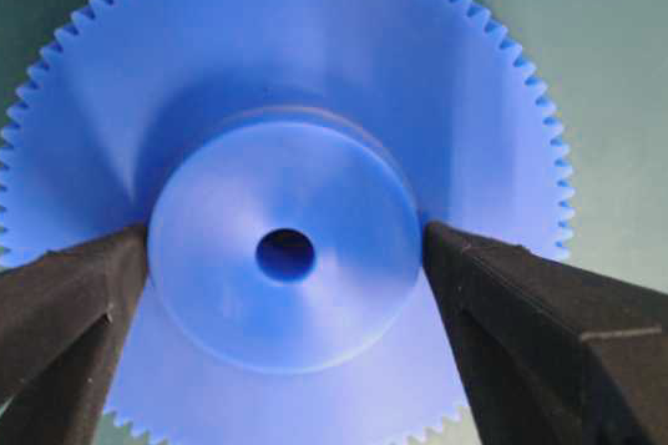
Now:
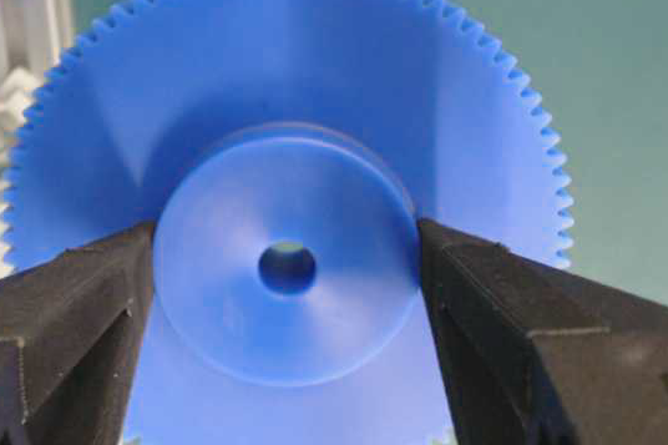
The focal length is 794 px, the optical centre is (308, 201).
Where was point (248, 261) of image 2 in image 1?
moved
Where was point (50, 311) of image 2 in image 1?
on the gripper
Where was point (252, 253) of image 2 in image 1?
moved
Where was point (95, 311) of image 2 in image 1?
on the gripper
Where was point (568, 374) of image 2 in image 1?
on the gripper
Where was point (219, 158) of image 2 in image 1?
moved
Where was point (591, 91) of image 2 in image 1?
out of view
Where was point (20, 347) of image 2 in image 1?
on the gripper
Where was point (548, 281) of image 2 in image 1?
on the gripper
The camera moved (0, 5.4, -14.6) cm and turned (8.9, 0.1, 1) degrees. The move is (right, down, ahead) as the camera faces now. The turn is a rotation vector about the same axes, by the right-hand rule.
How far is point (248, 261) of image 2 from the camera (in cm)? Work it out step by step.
Match in image 1: it moved, so can't triangulate
Depth ≈ 15.2 cm
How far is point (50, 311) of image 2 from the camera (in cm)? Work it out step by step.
Match in image 1: it moves with the camera, so can't triangulate
Depth ≈ 11.0 cm
